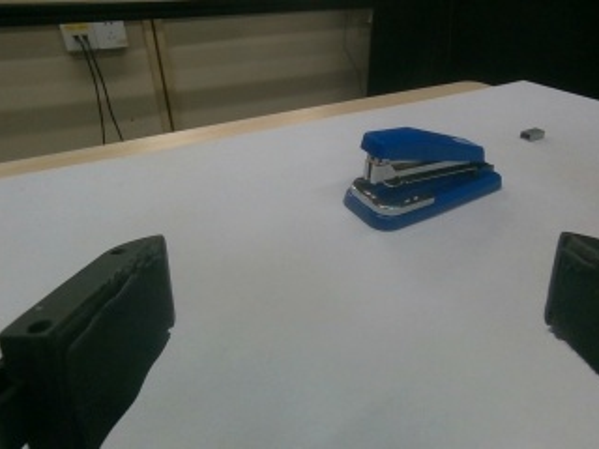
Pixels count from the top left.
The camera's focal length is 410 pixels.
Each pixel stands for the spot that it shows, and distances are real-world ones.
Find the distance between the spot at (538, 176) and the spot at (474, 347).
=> 0.224 metres
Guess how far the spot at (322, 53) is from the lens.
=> 1.690 metres
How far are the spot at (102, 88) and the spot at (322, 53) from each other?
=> 0.864 metres
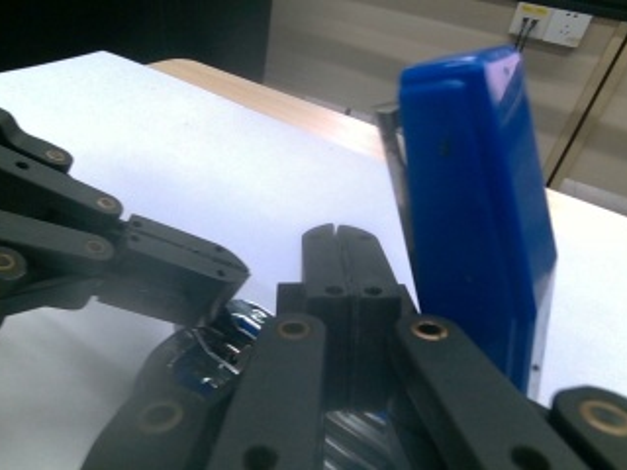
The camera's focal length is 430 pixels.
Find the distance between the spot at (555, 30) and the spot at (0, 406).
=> 1.327 metres
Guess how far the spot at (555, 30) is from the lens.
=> 1.093 metres
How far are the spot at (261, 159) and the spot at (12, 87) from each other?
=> 0.230 metres
